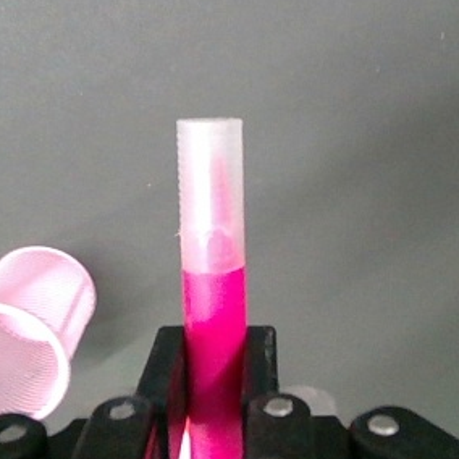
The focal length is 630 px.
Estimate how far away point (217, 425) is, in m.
0.151
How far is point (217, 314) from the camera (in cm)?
14.9
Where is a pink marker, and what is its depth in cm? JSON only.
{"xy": [207, 143], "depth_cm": 14.7}
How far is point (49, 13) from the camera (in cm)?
42.7
